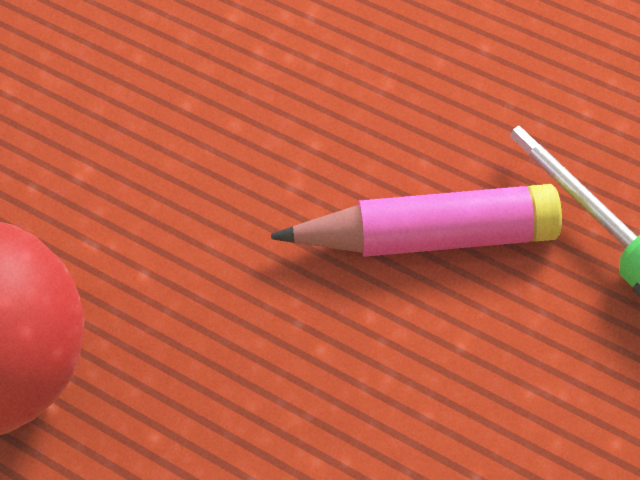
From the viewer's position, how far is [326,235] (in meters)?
0.39

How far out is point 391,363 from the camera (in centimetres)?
38.2

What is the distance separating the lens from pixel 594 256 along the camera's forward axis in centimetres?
40.2

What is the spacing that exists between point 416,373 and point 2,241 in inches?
5.07

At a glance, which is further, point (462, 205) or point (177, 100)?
point (177, 100)

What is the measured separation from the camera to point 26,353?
33.4cm

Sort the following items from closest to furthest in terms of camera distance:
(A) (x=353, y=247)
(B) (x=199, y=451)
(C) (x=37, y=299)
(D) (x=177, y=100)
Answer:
(C) (x=37, y=299)
(B) (x=199, y=451)
(A) (x=353, y=247)
(D) (x=177, y=100)

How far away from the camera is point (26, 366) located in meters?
0.34

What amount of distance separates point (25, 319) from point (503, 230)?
15.0 centimetres

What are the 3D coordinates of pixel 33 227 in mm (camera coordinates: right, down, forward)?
(-94, -4, 410)

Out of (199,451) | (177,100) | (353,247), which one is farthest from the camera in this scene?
(177,100)

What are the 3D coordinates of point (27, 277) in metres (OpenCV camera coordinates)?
(-0.079, 0.010, 0.339)

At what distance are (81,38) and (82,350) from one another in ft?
0.42

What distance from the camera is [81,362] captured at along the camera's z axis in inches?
15.11

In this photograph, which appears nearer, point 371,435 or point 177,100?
point 371,435

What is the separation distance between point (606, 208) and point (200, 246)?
0.428ft

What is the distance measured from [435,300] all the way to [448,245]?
18mm

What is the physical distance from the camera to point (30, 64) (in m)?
0.45

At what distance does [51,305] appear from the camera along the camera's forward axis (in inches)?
13.45

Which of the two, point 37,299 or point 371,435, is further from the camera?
point 371,435

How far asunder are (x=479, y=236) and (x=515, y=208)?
0.01 m

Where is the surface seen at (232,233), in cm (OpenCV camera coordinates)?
(-2.9, -0.2, 40.8)

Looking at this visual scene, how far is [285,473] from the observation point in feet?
1.19
